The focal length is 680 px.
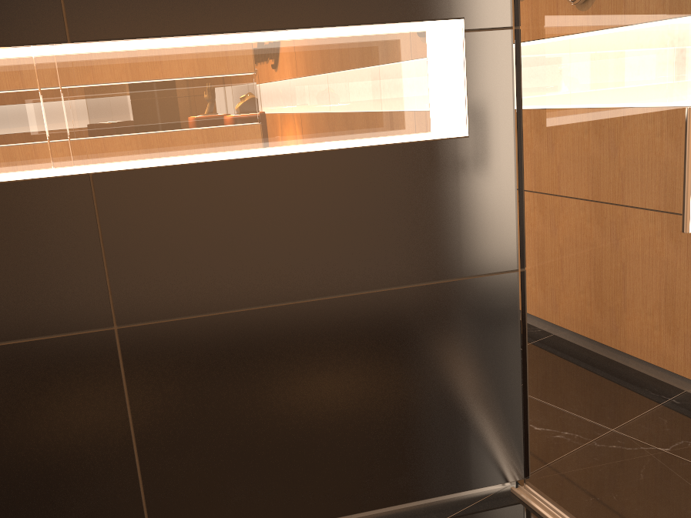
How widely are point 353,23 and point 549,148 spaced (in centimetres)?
78

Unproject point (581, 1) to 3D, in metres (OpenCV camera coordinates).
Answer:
(0.71, -0.78, 2.05)

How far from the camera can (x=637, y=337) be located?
81.5 inches

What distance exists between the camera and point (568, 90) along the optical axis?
2.16 meters

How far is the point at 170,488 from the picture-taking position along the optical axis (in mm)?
2460

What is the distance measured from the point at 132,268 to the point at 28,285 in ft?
1.06

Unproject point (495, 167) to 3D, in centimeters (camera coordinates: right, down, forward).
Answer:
(54, -33, 247)

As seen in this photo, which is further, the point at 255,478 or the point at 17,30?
the point at 255,478

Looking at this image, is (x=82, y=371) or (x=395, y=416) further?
(x=395, y=416)

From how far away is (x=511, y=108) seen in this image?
2.43m

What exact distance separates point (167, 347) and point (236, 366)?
246 millimetres

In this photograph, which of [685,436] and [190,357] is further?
[190,357]

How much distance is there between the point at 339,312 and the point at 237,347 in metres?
0.38

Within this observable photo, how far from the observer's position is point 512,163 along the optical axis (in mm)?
2477

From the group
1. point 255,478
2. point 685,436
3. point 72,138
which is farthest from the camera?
point 255,478

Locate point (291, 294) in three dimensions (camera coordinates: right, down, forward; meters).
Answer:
(-0.19, 0.12, 2.40)

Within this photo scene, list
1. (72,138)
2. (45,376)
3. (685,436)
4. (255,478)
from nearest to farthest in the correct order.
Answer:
1. (685,436)
2. (72,138)
3. (45,376)
4. (255,478)

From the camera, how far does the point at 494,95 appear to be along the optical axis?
2405 millimetres

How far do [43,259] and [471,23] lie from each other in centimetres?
163

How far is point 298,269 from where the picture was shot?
7.84 ft

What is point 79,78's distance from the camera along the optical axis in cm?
211

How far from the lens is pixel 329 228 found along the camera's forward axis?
2380mm

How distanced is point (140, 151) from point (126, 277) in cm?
42
